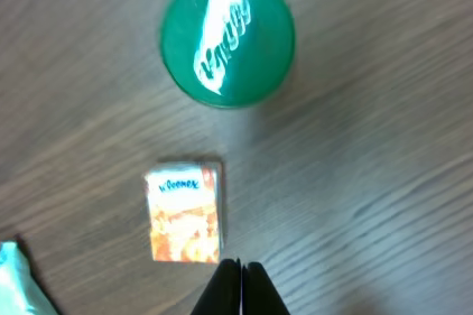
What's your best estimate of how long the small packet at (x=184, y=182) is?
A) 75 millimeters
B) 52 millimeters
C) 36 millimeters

A) 75 millimeters

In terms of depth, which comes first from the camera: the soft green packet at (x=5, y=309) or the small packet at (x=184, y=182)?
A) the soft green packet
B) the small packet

B) the small packet

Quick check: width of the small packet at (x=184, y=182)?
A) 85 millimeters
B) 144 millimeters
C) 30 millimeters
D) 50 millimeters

D) 50 millimeters

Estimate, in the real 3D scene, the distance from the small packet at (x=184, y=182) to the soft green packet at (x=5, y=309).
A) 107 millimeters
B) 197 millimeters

B) 197 millimeters

